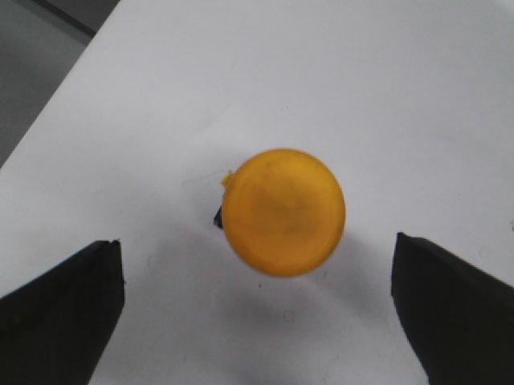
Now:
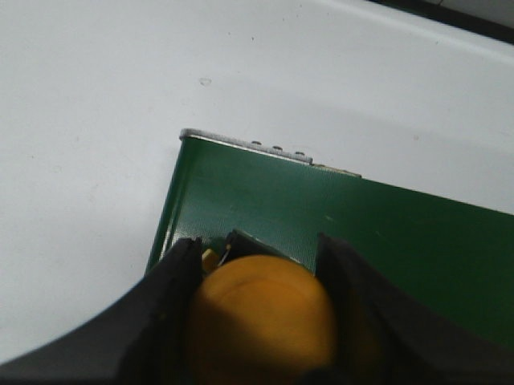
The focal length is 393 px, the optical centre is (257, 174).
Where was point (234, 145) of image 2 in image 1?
out of view
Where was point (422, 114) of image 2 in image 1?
out of view
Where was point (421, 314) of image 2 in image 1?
on the gripper
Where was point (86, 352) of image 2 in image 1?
on the gripper
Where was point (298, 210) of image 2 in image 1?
out of view
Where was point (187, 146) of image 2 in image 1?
out of view
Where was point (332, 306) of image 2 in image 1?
on the gripper
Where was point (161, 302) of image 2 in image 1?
on the gripper
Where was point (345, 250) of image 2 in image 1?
on the gripper
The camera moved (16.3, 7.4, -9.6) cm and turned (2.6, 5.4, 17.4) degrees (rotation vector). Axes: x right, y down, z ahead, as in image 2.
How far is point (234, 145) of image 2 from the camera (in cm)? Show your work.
In image 1: out of view, so can't triangulate
Depth ~ 23.4 cm
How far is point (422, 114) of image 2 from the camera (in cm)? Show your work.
In image 1: out of view, so can't triangulate
Depth ~ 33.6 cm
